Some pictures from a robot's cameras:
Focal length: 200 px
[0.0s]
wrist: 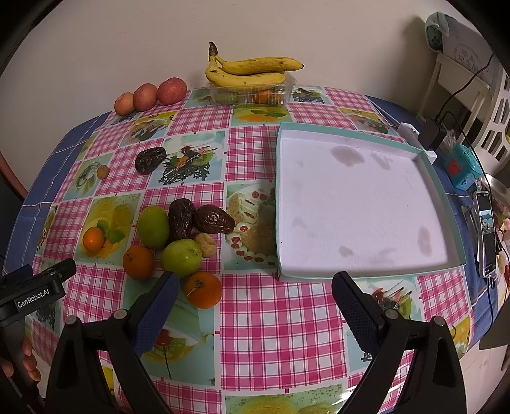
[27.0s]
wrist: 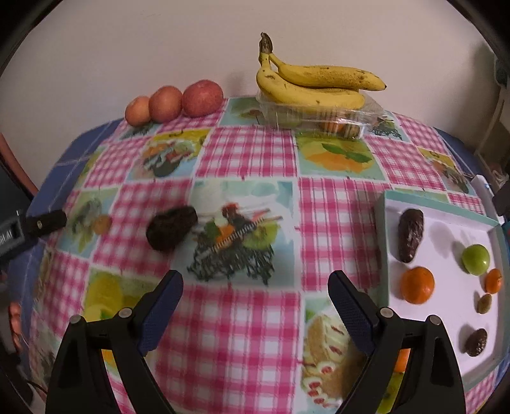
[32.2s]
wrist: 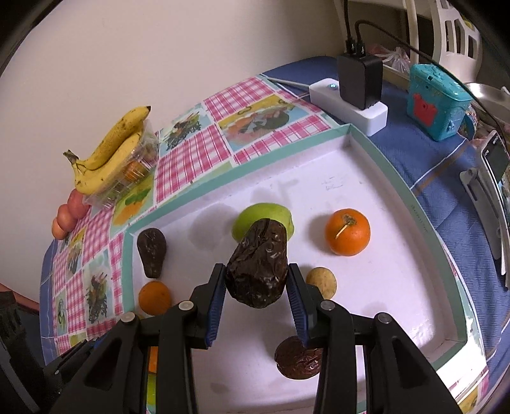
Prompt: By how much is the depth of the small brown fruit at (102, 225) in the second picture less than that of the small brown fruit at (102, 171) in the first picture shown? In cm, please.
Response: 8.0 cm

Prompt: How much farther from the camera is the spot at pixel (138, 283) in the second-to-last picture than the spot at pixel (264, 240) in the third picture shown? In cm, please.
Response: 4.9 cm

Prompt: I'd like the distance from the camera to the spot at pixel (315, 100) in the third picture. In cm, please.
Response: 23.4 cm

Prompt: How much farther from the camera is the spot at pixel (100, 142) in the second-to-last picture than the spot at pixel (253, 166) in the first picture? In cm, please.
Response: 6.6 cm

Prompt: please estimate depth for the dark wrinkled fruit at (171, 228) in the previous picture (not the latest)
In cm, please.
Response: 16.6 cm

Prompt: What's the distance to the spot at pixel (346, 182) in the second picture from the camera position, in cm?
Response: 20.4 cm

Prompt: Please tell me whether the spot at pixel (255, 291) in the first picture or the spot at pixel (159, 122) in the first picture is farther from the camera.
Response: the spot at pixel (159, 122) in the first picture

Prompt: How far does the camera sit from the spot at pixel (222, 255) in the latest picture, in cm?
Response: 18.0 cm

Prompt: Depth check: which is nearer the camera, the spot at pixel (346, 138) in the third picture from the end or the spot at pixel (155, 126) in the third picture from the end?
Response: the spot at pixel (346, 138) in the third picture from the end

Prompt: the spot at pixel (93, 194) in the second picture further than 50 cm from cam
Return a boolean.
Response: false

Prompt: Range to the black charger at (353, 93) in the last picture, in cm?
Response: 16.8 cm

